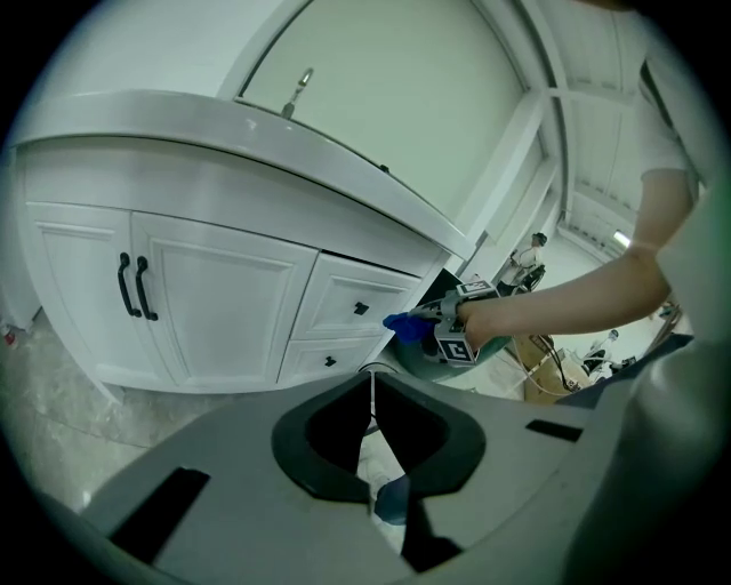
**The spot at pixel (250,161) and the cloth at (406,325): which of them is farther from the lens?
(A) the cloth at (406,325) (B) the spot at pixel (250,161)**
(A) the cloth at (406,325)

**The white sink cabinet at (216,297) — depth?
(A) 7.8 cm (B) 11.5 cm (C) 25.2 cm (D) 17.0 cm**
(C) 25.2 cm

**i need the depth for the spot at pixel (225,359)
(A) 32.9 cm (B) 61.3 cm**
(A) 32.9 cm

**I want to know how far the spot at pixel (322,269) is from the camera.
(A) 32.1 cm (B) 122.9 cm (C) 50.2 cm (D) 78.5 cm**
(A) 32.1 cm

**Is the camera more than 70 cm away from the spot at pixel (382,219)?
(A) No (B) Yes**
(A) No

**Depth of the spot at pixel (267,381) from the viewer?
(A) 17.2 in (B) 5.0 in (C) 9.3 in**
(A) 17.2 in

